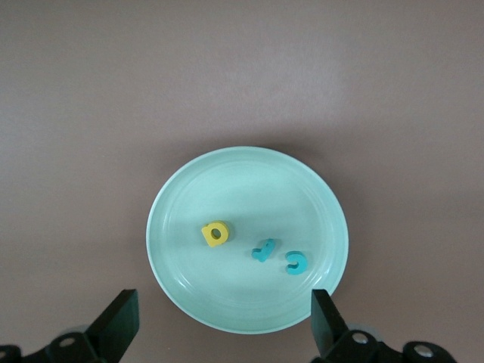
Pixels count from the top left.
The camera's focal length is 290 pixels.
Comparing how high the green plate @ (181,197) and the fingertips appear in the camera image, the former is higher.
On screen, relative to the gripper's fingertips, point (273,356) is lower.
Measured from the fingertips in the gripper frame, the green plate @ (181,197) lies 0.052 metres to the left, 0.039 metres up and 0.132 metres forward.
